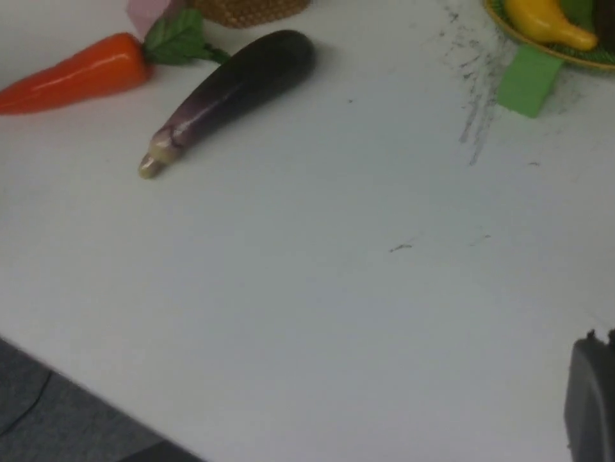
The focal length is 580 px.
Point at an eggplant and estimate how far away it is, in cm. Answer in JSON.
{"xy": [233, 90], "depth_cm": 46.9}
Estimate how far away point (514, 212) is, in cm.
44.5
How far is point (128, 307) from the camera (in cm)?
43.3
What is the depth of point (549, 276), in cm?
42.3
